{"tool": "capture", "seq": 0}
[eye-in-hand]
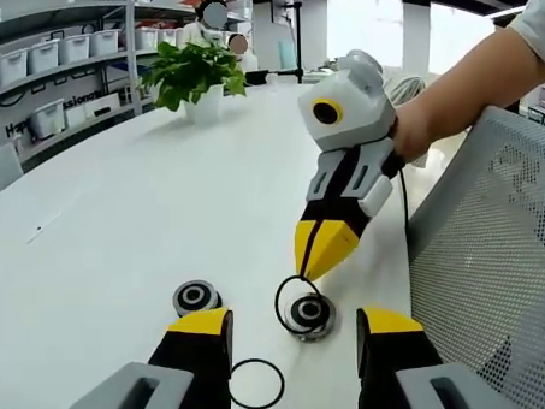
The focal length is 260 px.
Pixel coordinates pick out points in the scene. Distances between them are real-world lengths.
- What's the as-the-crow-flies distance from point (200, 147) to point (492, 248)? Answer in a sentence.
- The distance of point (200, 147) from point (492, 248) is about 23.7 in.
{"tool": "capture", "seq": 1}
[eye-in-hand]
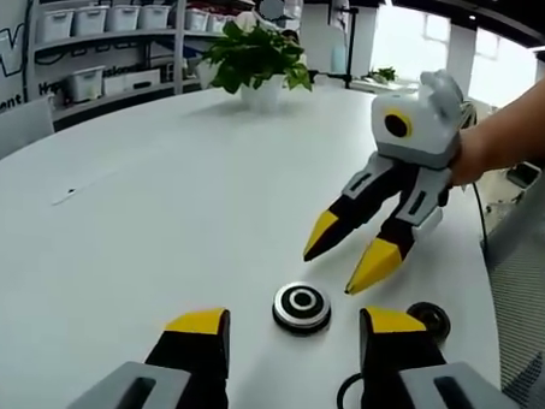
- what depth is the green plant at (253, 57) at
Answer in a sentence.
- The camera is separated from the green plant at (253, 57) by 26.7 in.
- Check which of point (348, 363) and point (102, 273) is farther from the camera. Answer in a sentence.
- Given point (348, 363) and point (102, 273), the farther one from the lens is point (102, 273).
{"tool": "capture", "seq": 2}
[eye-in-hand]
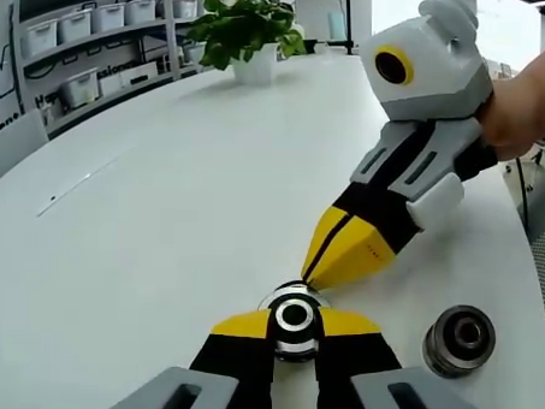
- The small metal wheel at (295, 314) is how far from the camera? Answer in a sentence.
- The small metal wheel at (295, 314) is at a depth of 5.0 in.
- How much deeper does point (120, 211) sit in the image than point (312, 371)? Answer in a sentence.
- Point (120, 211) is farther from the camera than point (312, 371) by 5.4 in.
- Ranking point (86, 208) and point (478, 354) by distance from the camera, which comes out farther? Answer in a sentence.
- Comparing point (478, 354) and point (86, 208), the more distant object is point (86, 208).
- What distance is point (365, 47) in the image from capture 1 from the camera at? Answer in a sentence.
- The scene depth at point (365, 47) in the image from capture 1 is 172.2 in.
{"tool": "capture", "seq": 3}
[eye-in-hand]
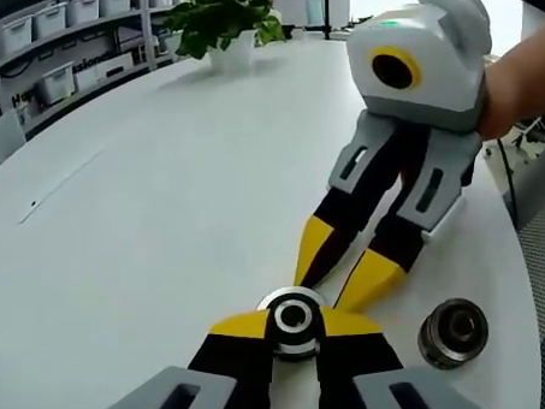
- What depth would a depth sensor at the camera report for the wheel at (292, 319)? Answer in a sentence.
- Along the camera's viewing axis, the wheel at (292, 319) is 5.2 in out.
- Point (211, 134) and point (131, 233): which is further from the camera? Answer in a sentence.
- Between point (131, 233) and point (211, 134), the one that lies farther from the camera is point (211, 134).
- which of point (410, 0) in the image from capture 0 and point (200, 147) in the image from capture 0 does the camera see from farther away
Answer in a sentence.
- Of point (410, 0) in the image from capture 0 and point (200, 147) in the image from capture 0, the more distant from the viewpoint is point (410, 0) in the image from capture 0.
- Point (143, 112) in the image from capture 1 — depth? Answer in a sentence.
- In camera coordinates, point (143, 112) in the image from capture 1 has a depth of 32.2 in.
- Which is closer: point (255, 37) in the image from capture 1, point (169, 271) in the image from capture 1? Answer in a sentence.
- Between point (255, 37) in the image from capture 1 and point (169, 271) in the image from capture 1, the lens is nearest to point (169, 271) in the image from capture 1.
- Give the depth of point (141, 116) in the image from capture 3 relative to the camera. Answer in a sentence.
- As far as I can tell, point (141, 116) in the image from capture 3 is 18.3 in from the camera.
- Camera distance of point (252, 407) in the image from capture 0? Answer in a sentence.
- In camera coordinates, point (252, 407) in the image from capture 0 has a depth of 5.4 in.
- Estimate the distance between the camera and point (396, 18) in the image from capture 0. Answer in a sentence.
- In camera coordinates, point (396, 18) in the image from capture 0 has a depth of 147.4 in.
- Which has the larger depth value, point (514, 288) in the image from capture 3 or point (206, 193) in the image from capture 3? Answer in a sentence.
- Of the pair point (514, 288) in the image from capture 3 and point (206, 193) in the image from capture 3, the one farther out is point (206, 193) in the image from capture 3.
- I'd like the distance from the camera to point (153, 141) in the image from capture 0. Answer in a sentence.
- As far as I can tell, point (153, 141) in the image from capture 0 is 27.7 in from the camera.
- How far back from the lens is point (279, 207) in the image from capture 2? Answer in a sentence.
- Point (279, 207) in the image from capture 2 sits 9.0 in from the camera.
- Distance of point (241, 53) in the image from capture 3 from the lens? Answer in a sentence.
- From where the picture was taken, point (241, 53) in the image from capture 3 is about 25.7 in away.
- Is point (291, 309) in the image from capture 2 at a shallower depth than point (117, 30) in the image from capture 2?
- Yes.
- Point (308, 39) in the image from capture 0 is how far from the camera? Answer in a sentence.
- The distance between the camera and point (308, 39) in the image from capture 0 comes out to 181.1 in.
